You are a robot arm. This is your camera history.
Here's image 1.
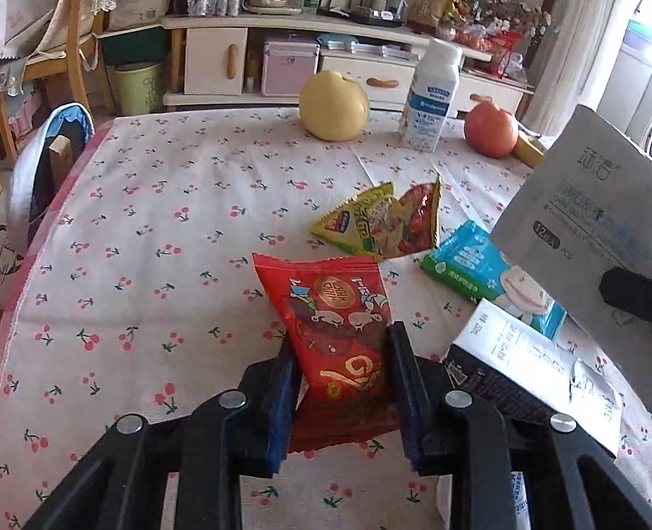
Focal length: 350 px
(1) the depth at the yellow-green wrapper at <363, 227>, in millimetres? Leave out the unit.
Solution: 250
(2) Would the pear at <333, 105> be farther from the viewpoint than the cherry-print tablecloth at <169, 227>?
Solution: Yes.
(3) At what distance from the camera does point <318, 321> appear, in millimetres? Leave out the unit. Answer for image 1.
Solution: 112
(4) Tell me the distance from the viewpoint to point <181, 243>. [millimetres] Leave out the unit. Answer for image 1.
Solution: 242
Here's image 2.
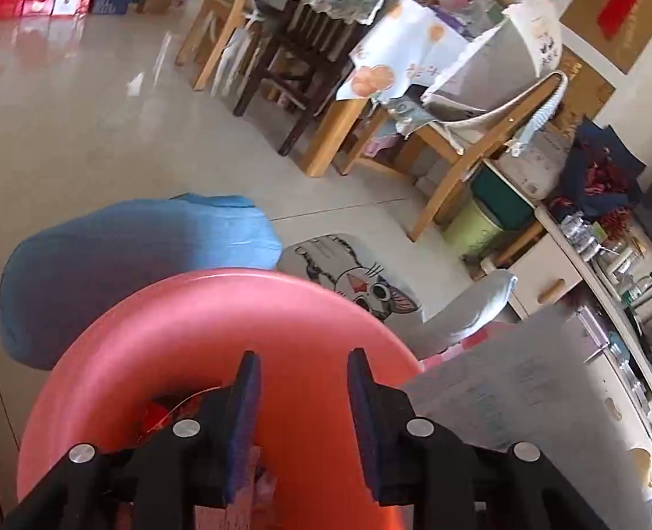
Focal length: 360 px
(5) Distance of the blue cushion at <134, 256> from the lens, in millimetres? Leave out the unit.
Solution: 219
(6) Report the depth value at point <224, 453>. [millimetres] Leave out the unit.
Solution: 71
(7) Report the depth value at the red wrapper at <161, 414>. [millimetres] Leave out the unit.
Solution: 233
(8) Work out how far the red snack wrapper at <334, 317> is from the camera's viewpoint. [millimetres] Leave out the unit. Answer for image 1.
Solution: 114
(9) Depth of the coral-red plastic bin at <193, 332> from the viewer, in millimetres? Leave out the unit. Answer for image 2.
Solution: 193
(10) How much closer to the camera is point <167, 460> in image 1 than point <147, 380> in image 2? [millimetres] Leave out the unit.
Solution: 126
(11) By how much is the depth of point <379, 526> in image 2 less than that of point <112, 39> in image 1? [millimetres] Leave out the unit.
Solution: 823
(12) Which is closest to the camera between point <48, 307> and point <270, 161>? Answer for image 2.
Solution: point <48, 307>
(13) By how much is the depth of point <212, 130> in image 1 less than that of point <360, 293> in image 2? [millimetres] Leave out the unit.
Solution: 254
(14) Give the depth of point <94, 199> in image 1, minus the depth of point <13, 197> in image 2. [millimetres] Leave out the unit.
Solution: -423
